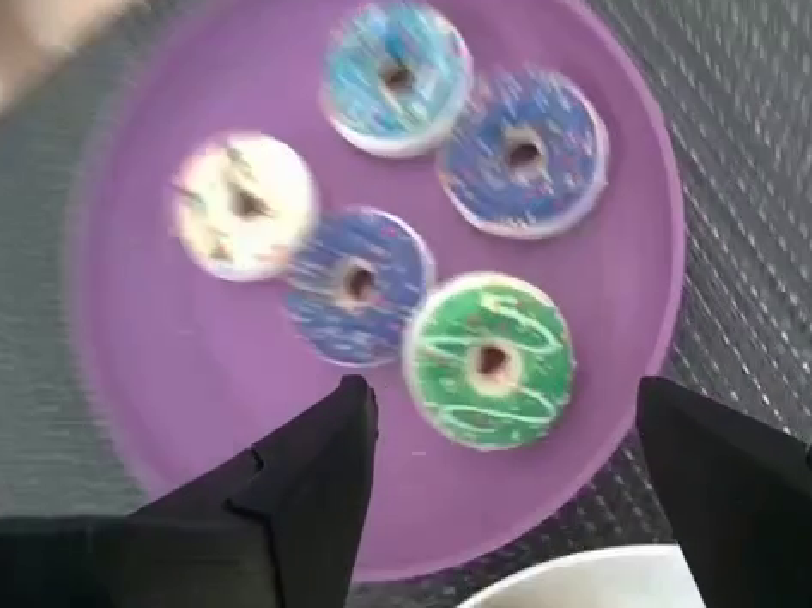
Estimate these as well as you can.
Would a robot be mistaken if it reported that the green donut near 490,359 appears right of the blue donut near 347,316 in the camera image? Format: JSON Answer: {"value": "no"}
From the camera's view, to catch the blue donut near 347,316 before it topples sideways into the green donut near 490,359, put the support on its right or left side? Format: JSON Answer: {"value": "right"}
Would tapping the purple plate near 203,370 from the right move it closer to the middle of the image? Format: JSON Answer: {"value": "no"}
